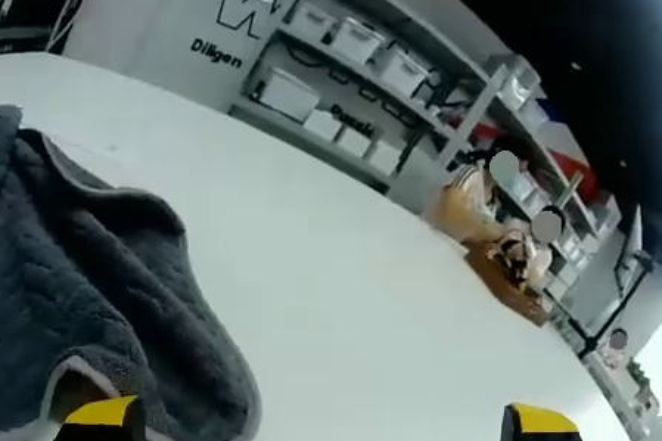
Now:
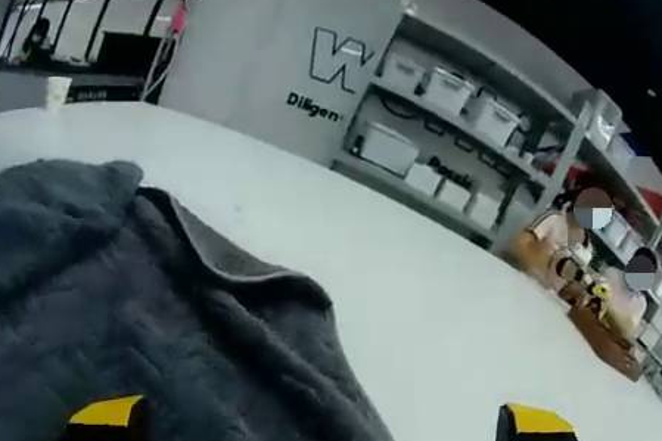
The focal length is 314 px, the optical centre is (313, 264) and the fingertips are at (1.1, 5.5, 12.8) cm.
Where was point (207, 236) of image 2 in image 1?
[69, 164]
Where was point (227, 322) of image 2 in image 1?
[82, 243]
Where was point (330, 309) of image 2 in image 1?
[182, 236]
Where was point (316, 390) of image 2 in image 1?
[159, 300]
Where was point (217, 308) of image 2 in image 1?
[78, 231]
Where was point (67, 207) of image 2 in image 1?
out of view
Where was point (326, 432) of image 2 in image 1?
[171, 345]
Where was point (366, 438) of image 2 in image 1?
[213, 354]
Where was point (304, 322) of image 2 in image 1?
[157, 249]
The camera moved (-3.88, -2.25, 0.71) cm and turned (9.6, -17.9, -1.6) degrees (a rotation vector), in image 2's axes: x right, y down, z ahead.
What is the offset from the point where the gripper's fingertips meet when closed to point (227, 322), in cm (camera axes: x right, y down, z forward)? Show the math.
Same point in image 1: (82, 243)
Lens distortion: too large to triangulate
Depth by eye ≈ 20.2 cm
Right of the camera ≈ -5.7 cm
Down from the camera ≈ 3.9 cm
From the fingertips = (right, down, depth) − fingertips = (-5.7, 3.9, 20.2) − (1.1, 5.5, 12.8) = (-6.8, -1.6, 7.4) cm
Would closing now pinch that exact spot? no
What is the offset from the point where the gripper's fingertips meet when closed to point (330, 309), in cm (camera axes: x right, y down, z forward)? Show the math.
Same point in image 1: (182, 236)
Lens distortion: too large to triangulate
Depth by eye ≈ 26.6 cm
Right of the camera = (x − centre x) × depth ÷ focal length = (330 − 313) × 26.6 ÷ 314 = 1.4 cm
Down from the camera = (y − centre y) × depth ÷ focal length = (309 − 264) × 26.6 ÷ 314 = 3.8 cm
From the fingertips = (right, down, depth) − fingertips = (1.4, 3.8, 26.6) − (1.1, 5.5, 12.8) = (0.3, -1.7, 13.8) cm
Would closing now pinch that exact spot? no
